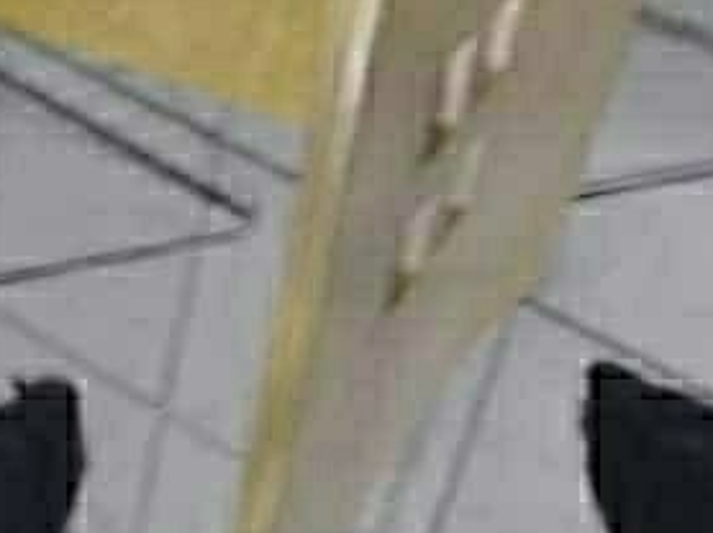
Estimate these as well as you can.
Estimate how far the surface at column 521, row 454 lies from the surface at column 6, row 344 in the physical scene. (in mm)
514 mm
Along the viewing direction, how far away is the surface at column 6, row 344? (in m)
1.503 m
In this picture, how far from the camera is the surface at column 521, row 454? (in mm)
1250 mm
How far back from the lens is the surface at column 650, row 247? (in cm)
112.4 cm
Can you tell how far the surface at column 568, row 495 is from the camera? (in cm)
124.3 cm
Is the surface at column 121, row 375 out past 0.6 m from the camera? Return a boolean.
True
